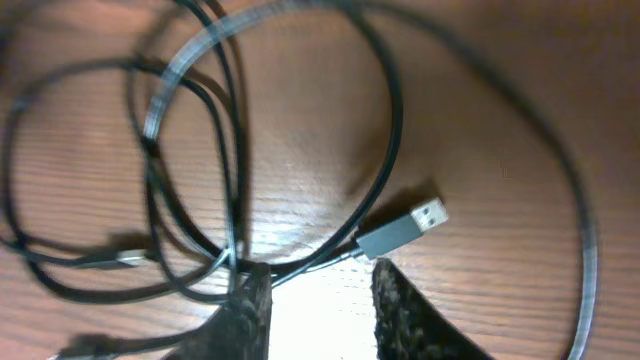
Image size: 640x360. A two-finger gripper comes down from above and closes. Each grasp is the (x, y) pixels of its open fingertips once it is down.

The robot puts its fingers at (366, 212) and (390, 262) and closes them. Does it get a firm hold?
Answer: Yes

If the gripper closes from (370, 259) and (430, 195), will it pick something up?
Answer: No

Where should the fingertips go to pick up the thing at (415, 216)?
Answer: [[384, 193], [418, 261]]

